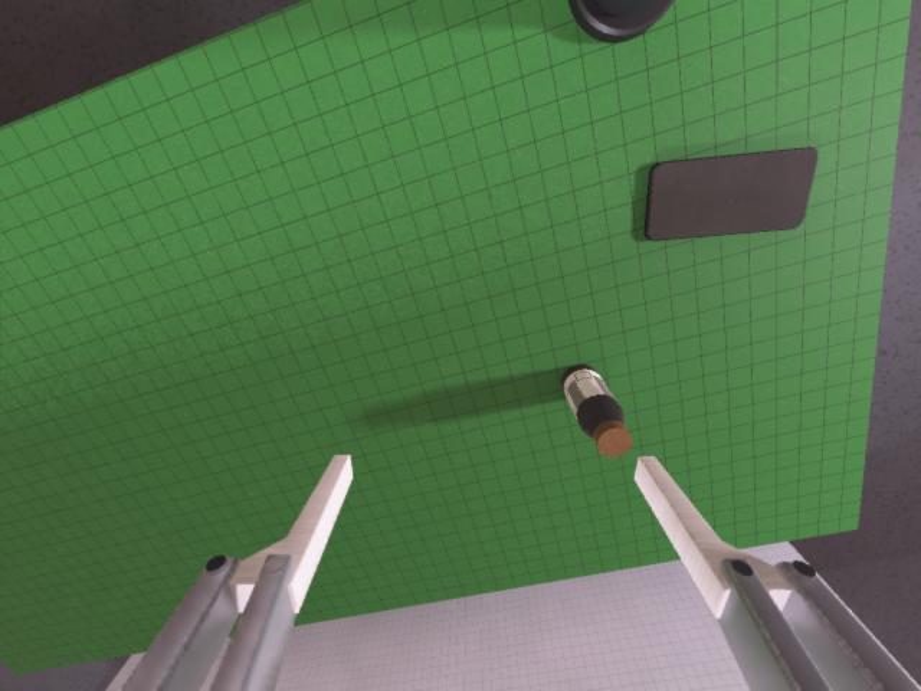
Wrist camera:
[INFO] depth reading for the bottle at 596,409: 14 inches
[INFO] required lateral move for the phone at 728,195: Right
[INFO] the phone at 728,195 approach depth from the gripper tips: 11 inches
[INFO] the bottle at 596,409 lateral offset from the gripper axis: Right by 4 inches
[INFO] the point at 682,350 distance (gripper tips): 15 inches
